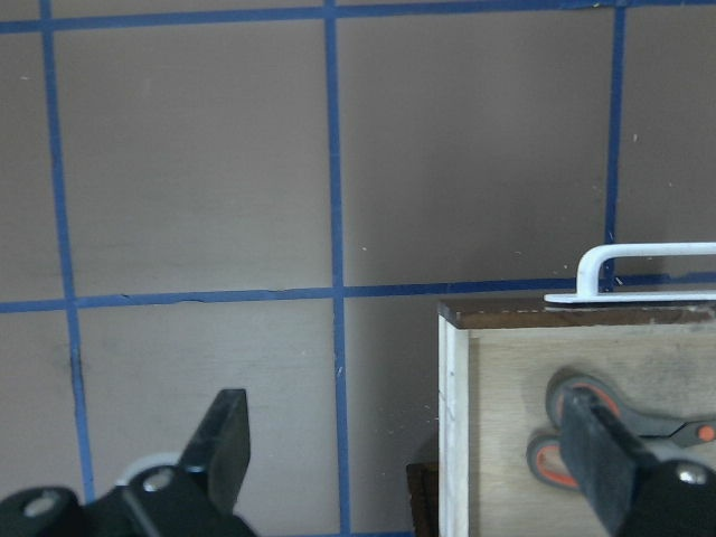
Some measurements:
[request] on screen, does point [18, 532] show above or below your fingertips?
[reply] below
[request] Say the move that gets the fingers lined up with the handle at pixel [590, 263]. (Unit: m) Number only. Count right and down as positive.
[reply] 0.120, -0.008
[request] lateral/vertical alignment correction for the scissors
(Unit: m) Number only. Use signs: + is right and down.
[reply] 0.200, 0.112
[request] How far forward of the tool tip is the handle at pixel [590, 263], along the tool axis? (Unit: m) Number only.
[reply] 0.164
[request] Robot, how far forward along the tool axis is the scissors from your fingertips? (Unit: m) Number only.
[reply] 0.179
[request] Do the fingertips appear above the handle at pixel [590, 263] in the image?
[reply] no
